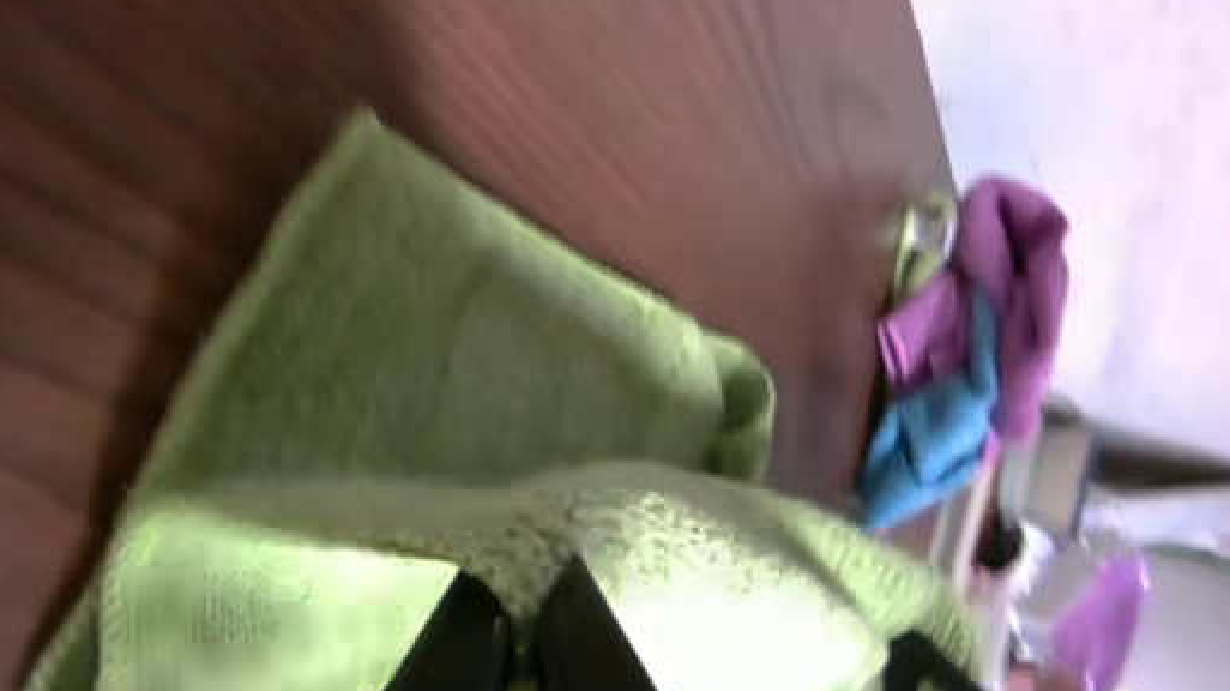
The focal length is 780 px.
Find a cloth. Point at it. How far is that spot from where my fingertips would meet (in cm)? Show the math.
Where the fingertips would meet: at (509, 584), depth ≈ 9.5 cm
Cloth: at (933, 425), depth ≈ 49.3 cm
Forward = object depth - fingertip depth = 49.3 - 9.5 = 39.8 cm
Right of the fingertips ≈ 26.6 cm
Down from the fingertips ≈ 4.1 cm
Total distance = √(forward² + right² + down²) = √(39.8² + 26.6² + 4.1²) = 48.0 cm
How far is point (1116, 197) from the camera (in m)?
0.618
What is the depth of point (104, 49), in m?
0.121
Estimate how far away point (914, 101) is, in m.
0.484
